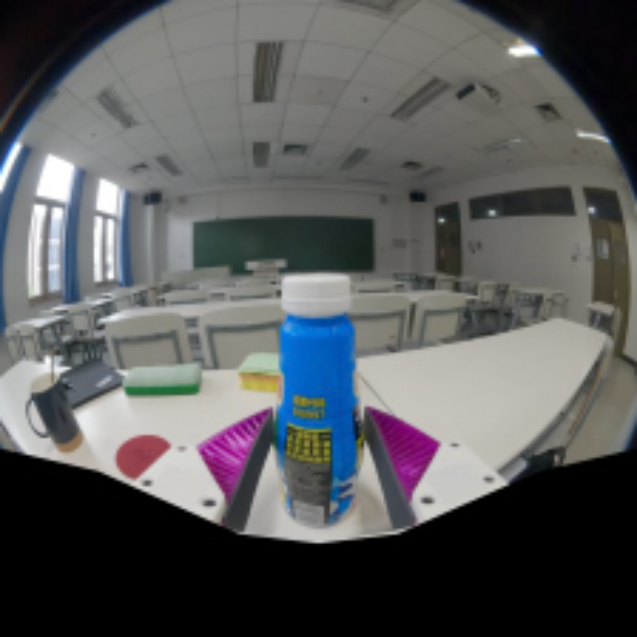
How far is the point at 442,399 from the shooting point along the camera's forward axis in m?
0.35

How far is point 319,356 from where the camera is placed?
118 mm

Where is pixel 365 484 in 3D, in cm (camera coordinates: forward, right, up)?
(20.3, 4.6, -16.6)

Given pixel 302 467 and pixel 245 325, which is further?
pixel 245 325

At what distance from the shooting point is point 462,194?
4.86 metres

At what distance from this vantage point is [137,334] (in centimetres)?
88.3

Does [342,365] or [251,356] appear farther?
[251,356]

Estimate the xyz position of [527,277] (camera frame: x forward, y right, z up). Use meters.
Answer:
(3.255, 3.799, 0.734)

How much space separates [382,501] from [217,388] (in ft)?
1.11

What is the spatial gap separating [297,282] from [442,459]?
10.4cm

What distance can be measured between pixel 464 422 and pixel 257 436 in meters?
0.29

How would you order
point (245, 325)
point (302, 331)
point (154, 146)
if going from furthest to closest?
point (154, 146) → point (245, 325) → point (302, 331)

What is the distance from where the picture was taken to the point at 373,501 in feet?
0.59

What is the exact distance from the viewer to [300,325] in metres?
0.12

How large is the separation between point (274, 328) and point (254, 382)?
2.169 feet

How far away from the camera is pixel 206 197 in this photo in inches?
216.43

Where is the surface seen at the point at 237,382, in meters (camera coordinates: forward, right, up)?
(0.436, -0.151, -0.121)

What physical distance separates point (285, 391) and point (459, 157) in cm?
516.8

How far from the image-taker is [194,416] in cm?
31.6

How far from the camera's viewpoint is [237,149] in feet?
11.52

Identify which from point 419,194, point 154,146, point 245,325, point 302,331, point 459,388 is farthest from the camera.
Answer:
point 419,194

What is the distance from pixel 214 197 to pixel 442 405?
681.0 cm

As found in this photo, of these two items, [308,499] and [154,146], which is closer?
[308,499]
